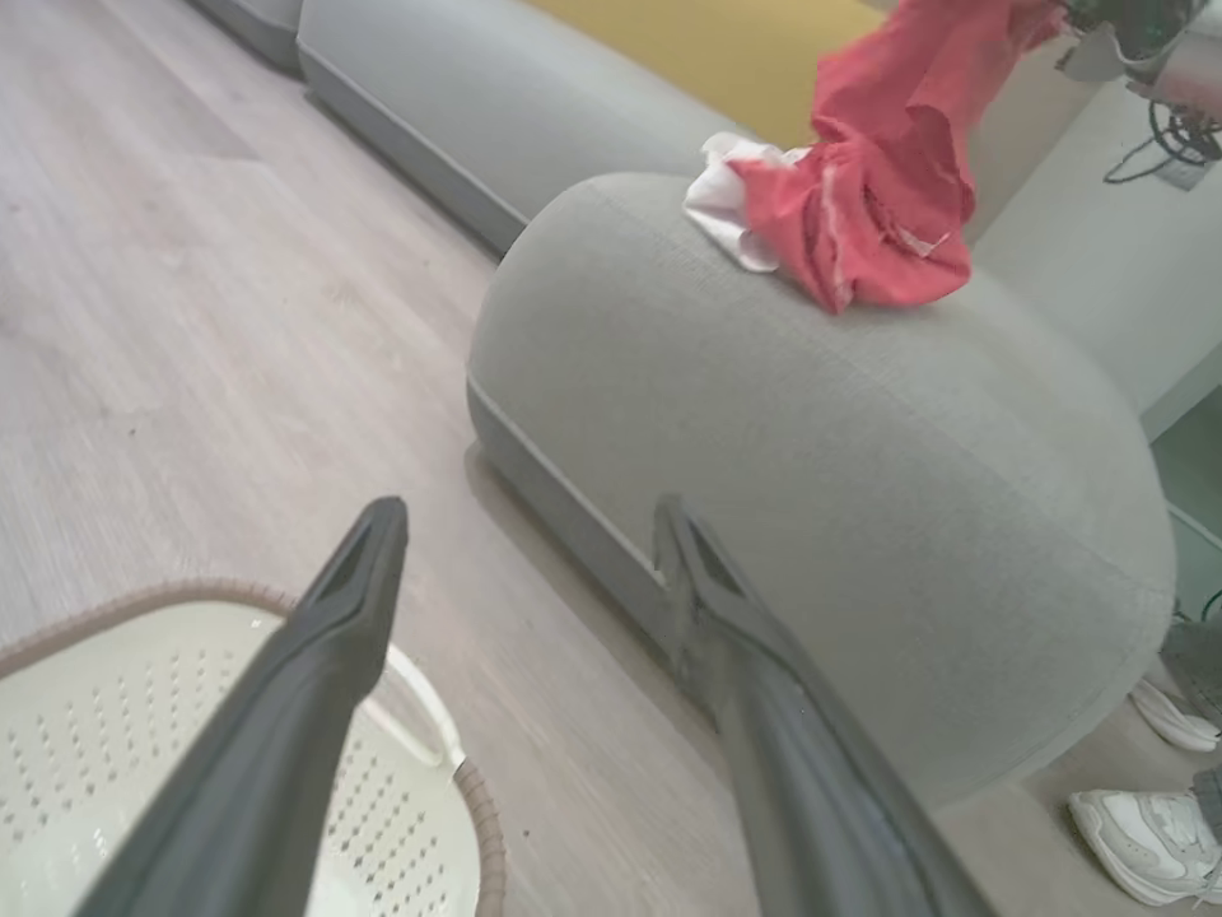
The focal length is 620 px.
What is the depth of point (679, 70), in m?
1.54
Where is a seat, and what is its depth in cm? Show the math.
Location: (821, 484)
Edge pixels: (502, 263), (1151, 658)
Size in pixels = sqrt((1151 - 502)^2 + (658 - 263)^2) = 760 px
Actual size ≈ 56.1 cm
Distance from the camera = focal length * actual size / size in pixels = 620 * 56.1 / 760 = 45.8 cm
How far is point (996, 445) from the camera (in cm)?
39.9
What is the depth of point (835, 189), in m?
0.44
